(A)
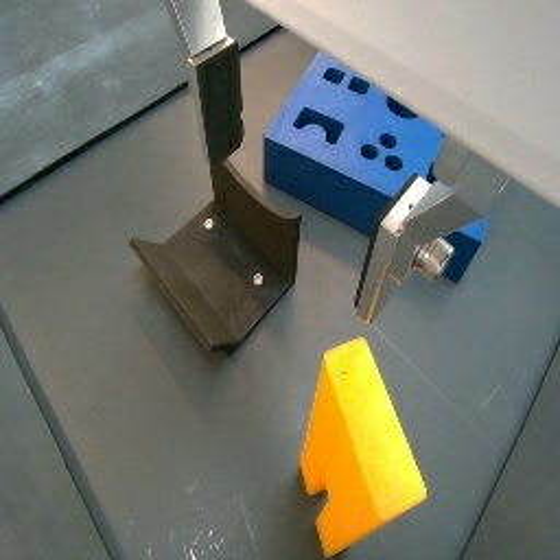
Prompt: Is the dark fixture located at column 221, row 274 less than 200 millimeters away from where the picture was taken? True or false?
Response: False.

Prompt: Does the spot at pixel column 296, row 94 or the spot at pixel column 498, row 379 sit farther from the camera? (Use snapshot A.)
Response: The spot at pixel column 296, row 94.

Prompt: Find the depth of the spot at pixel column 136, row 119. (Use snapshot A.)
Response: 455 millimeters.

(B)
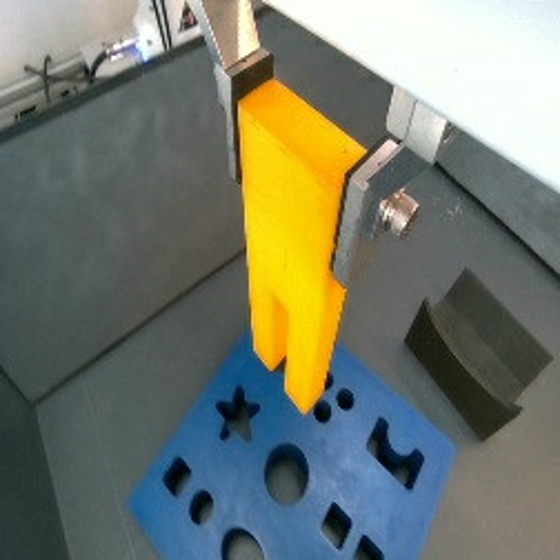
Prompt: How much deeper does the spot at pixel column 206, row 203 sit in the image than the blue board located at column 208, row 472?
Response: 138 millimeters.

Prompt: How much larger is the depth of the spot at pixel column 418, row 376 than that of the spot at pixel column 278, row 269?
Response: 257 millimeters.

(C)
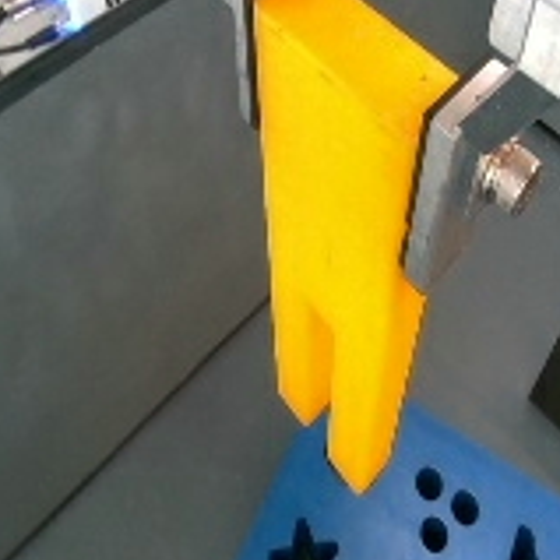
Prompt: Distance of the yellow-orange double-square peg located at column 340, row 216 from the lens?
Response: 146 millimeters.

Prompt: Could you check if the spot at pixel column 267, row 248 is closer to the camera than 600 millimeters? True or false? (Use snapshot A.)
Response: True.

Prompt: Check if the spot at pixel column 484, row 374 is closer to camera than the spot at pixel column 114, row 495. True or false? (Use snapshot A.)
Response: False.

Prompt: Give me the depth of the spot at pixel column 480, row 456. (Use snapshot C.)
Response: 383 millimeters.

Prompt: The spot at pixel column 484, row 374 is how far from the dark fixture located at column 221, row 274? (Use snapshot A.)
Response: 252 millimeters.

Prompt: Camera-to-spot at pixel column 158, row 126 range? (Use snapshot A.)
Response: 449 millimeters.

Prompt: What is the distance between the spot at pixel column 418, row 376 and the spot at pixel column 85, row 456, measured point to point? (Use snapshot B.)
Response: 396 millimeters.

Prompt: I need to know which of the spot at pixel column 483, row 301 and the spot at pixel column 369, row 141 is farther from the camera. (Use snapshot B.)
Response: The spot at pixel column 369, row 141.

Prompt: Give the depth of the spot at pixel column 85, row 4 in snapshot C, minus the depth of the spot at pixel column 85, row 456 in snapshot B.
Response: 216 millimeters.

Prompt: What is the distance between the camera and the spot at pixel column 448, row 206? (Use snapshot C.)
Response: 108 millimeters.

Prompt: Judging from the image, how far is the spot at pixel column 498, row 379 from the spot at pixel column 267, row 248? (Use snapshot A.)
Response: 227 millimeters.

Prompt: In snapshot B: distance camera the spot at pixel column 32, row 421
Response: 392 millimeters.

